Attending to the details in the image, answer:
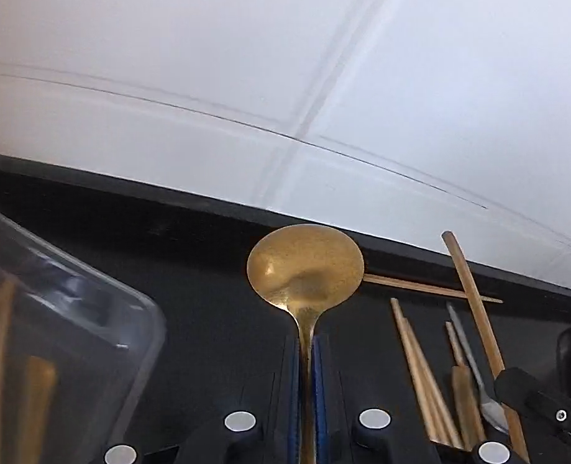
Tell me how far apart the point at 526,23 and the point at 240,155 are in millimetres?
297

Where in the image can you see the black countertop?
(206,283)

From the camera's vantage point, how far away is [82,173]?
33.3 cm

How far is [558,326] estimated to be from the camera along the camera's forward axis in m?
0.548

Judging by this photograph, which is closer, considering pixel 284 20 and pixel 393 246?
pixel 284 20

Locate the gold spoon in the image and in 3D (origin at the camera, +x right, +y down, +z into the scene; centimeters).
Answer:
(306, 271), at (0.8, 1.4, 13.6)

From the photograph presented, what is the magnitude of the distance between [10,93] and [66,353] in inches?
9.26

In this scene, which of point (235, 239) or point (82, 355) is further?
point (235, 239)

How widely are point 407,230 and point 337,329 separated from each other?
0.154m

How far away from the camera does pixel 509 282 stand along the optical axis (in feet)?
1.614

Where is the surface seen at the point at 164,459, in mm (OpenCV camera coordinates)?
(-27, 49, 71)

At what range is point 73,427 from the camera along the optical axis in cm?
21.5

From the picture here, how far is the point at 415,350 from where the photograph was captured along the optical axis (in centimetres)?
38.3

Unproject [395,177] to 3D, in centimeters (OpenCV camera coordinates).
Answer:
(11.3, -5.8, 38.3)

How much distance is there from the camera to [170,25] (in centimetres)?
25.4

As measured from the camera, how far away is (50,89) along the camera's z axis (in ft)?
0.898

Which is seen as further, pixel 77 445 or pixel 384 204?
pixel 384 204

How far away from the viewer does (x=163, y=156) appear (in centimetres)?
34.0

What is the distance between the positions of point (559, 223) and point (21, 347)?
25.48 inches

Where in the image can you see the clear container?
(112, 296)
